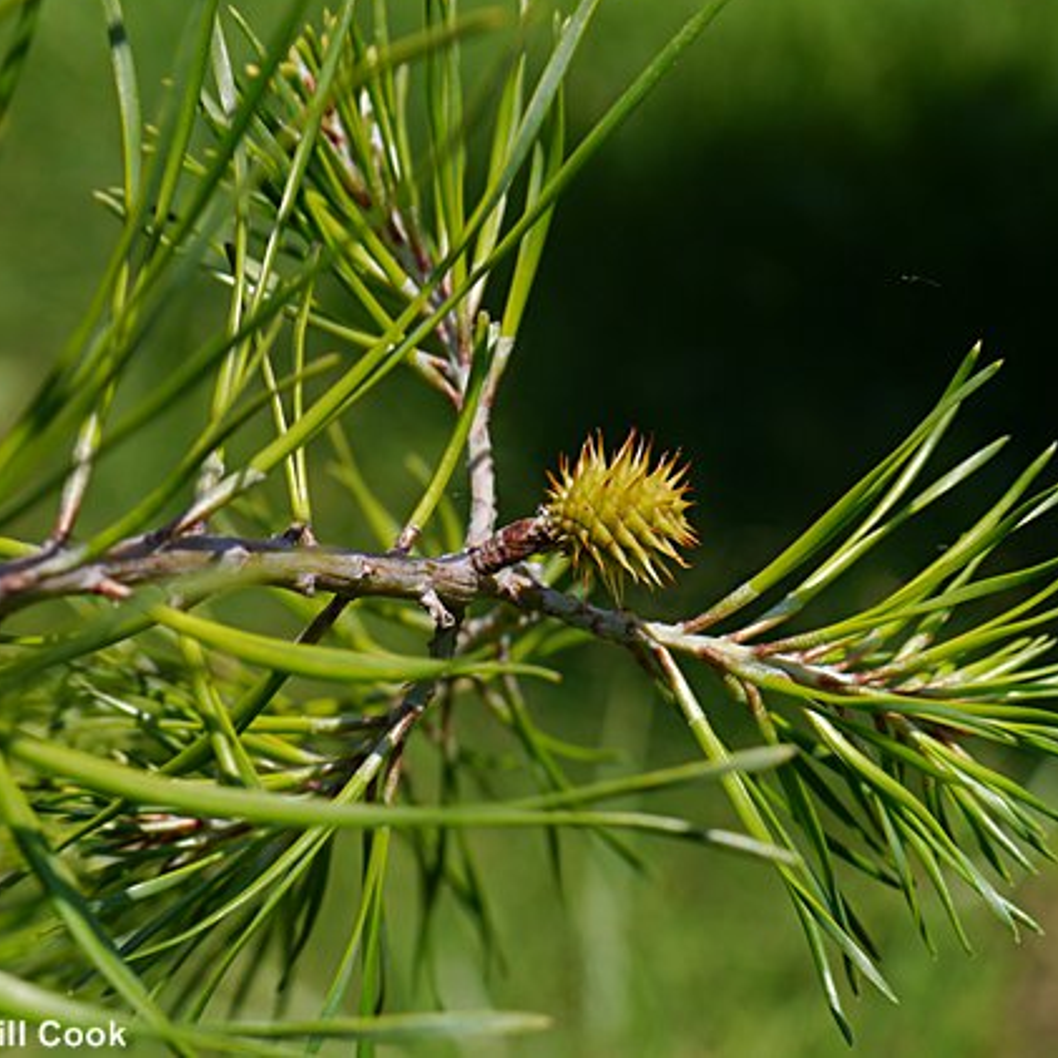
1. From the camera's point of view, which is nearer: the spot at <373, 129> or the young pine cone located at <619, 513>? Answer in a sentence.
For the spot at <373, 129> versus the young pine cone located at <619, 513>, closer to the camera is the young pine cone located at <619, 513>.
2. Tell me how far into the scene the spot at <114, 719> sits, measured from the camera. Answer in a sentence.
From where the picture was taken, the spot at <114, 719> is about 39.2 cm away.
3. Estimate depth: the spot at <498, 571>. Answer in a sentence.
Looking through the camera, the spot at <498, 571> is about 33.5 cm away.
4. Work out how far the spot at <84, 815> is from the camera's viewpoint. Tell me briefly.
The spot at <84, 815> sits 36.6 cm from the camera.
5. Straight-line distance, the spot at <114, 719> to the young pine cone located at <619, 513>? Answer in a sentence.
The actual distance between the spot at <114, 719> and the young pine cone located at <619, 513> is close to 10.3 cm.
